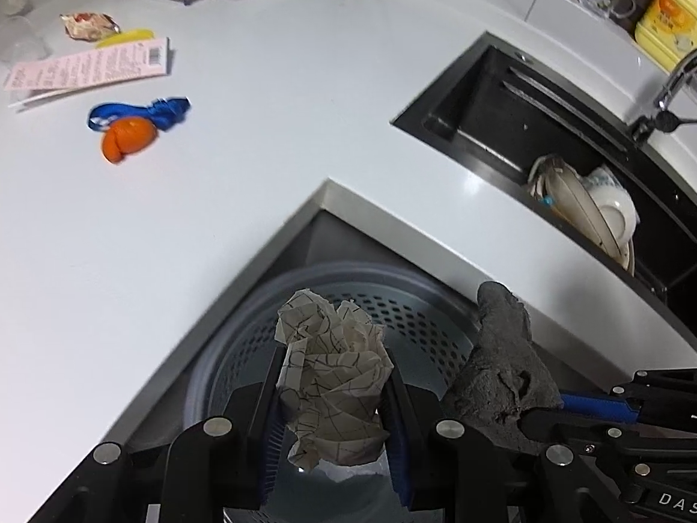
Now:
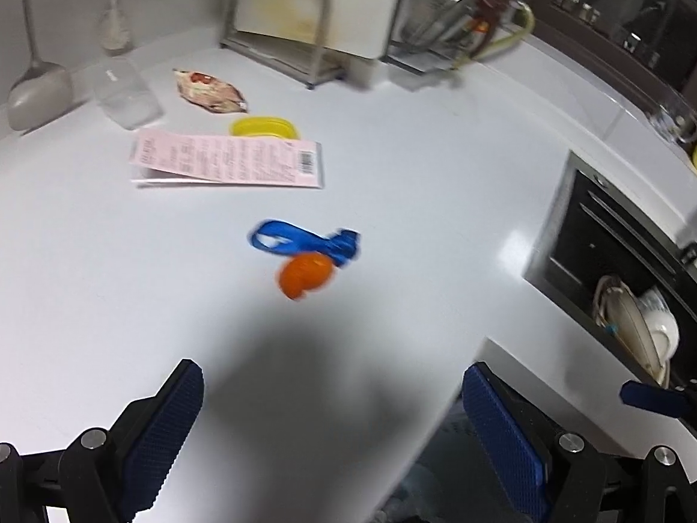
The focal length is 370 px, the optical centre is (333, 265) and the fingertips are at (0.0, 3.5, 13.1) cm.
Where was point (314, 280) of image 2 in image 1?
[132, 143]
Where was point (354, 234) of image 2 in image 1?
[182, 100]
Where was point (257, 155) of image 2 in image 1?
[110, 59]
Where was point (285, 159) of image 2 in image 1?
[135, 57]
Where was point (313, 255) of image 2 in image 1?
[128, 119]
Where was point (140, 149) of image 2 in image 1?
[12, 78]
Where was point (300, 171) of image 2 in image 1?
[147, 64]
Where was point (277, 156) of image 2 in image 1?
[128, 56]
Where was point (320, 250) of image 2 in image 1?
[139, 115]
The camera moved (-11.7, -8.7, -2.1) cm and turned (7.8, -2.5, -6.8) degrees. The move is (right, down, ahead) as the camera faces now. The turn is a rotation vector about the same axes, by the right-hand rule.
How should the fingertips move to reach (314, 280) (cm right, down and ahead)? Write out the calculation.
Same point in image 1: (132, 143)
Lens distortion: too large to triangulate
Estimated depth ~ 27.4 cm
Right of the camera = (x - centre x) * depth / focal length = (314 - 333) * 27.4 / 370 = -1.4 cm
Down from the camera = (y - centre y) * depth / focal length = (280 - 265) * 27.4 / 370 = 1.1 cm
From the fingertips = (right, down, depth) - fingertips = (-1.4, 1.1, 27.4) - (0.0, 3.5, 13.1) = (-1.4, -2.4, 14.3) cm
If I closed now, would that point be between the fingertips? no
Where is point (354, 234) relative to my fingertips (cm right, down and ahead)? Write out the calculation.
Same point in image 1: (182, 100)
Lens distortion: too large to triangulate
Estimated depth ~ 31.3 cm
Right of the camera = (x - centre x) * depth / focal length = (354 - 333) * 31.3 / 370 = 1.8 cm
Down from the camera = (y - centre y) * depth / focal length = (234 - 265) * 31.3 / 370 = -2.6 cm
From the fingertips = (right, down, depth) - fingertips = (1.8, -2.6, 31.3) - (0.0, 3.5, 13.1) = (1.8, -6.1, 18.2) cm
If I closed now, would that point be between the fingertips? no
